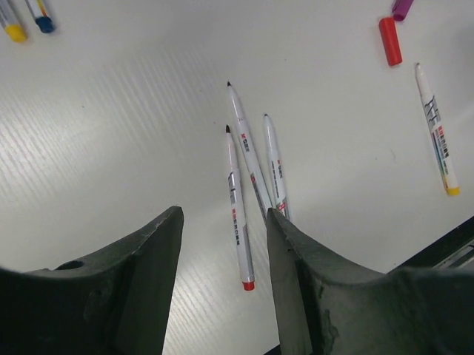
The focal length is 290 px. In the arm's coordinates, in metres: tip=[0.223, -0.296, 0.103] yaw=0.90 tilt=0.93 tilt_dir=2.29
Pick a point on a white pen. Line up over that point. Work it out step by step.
White pen: pixel (428, 101)
Going straight down, the gripper lands at: (214, 206)
Offset right in the image ≈ 0.204 m
Offset up in the image ≈ 0.098 m
Image right, in the arm's axes = (cos(yaw), sin(yaw)) = (cos(0.90), sin(0.90)) = (0.622, 0.783)
Image up, in the arm's axes = (-sin(yaw), cos(yaw)) = (-0.783, 0.622)
Move = offset right × image right + offset up × image up = 0.204 × (0.622, 0.783) + 0.098 × (-0.783, 0.622) = (0.050, 0.221) m
Target = tip + move = (0.223, -0.296) + (0.050, 0.221) = (0.273, -0.075) m
Distance to move = √(0.050² + 0.221²) = 0.227 m
Lined up already (within 0.02 m)? 0.227 ≥ 0.02, so no
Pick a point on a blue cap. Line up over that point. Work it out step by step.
Blue cap: pixel (45, 22)
Going straight down, the gripper lands at: (214, 206)
Offset right in the image ≈ -0.123 m
Offset up in the image ≈ 0.132 m
Image right, in the arm's axes = (cos(yaw), sin(yaw)) = (cos(0.90), sin(0.90)) = (0.622, 0.783)
Image up, in the arm's axes = (-sin(yaw), cos(yaw)) = (-0.783, 0.622)
Move = offset right × image right + offset up × image up = -0.123 × (0.622, 0.783) + 0.132 × (-0.783, 0.622) = (-0.180, -0.014) m
Target = tip + move = (0.223, -0.296) + (-0.180, -0.014) = (0.043, -0.310) m
Distance to move = √((-0.180)² + (-0.014)²) = 0.181 m
Lined up already (within 0.02 m)? 0.181 ≥ 0.02, so no
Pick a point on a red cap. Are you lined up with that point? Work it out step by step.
Red cap: pixel (387, 24)
Going straight down, the gripper lands at: (214, 206)
Offset right in the image ≈ 0.153 m
Offset up in the image ≈ 0.162 m
Image right, in the arm's axes = (cos(yaw), sin(yaw)) = (cos(0.90), sin(0.90)) = (0.622, 0.783)
Image up, in the arm's axes = (-sin(yaw), cos(yaw)) = (-0.783, 0.622)
Move = offset right × image right + offset up × image up = 0.153 × (0.622, 0.783) + 0.162 × (-0.783, 0.622) = (-0.032, 0.221) m
Target = tip + move = (0.223, -0.296) + (-0.032, 0.221) = (0.191, -0.075) m
Distance to move = √((-0.032)² + 0.221²) = 0.223 m
Lined up (within 0.02 m)? 0.223 ≥ 0.02, so no
